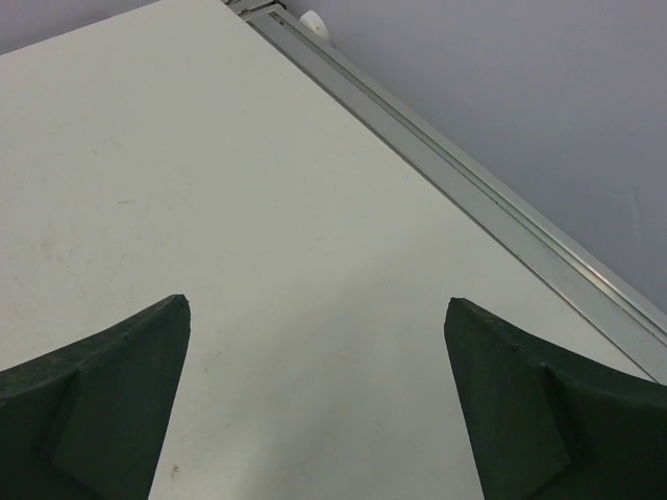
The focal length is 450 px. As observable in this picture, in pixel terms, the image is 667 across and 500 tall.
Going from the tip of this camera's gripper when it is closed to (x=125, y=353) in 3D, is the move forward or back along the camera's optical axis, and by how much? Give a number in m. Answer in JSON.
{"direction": "back", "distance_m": 0.049}

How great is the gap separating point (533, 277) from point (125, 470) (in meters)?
0.242

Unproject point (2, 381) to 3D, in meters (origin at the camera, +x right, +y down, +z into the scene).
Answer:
(-0.057, 0.023, 0.077)

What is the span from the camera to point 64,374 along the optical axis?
81 mm

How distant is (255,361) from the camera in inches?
9.63

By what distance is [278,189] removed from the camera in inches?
12.44

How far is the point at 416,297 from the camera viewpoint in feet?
0.871

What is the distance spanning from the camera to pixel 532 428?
8.9 cm

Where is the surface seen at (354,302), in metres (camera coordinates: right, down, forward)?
(0.012, 0.031, 0.264)

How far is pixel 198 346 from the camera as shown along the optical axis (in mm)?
250

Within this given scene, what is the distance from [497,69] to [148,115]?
0.888ft

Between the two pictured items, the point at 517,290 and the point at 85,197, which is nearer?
the point at 517,290

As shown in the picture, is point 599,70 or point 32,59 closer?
point 599,70

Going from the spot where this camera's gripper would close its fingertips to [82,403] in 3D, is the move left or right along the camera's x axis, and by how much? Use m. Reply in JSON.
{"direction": "left", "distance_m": 0.041}

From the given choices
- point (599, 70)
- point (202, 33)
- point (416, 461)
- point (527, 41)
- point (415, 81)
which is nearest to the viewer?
point (416, 461)

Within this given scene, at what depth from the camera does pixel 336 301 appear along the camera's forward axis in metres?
0.264

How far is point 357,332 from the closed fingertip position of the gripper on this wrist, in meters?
0.109

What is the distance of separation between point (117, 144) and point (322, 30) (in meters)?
0.241

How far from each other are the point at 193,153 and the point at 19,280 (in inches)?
5.62

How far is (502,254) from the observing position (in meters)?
0.281

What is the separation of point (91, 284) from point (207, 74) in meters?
0.218

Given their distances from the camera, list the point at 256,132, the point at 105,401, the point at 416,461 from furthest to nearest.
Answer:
the point at 256,132, the point at 416,461, the point at 105,401

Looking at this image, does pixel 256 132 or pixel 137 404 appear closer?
pixel 137 404

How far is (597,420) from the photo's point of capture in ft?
0.223

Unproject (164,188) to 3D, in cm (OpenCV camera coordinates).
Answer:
(-12.0, -4.4, 31.9)

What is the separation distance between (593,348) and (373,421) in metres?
0.127

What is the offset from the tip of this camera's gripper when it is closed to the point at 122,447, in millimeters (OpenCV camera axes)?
(-42, 26, -51)
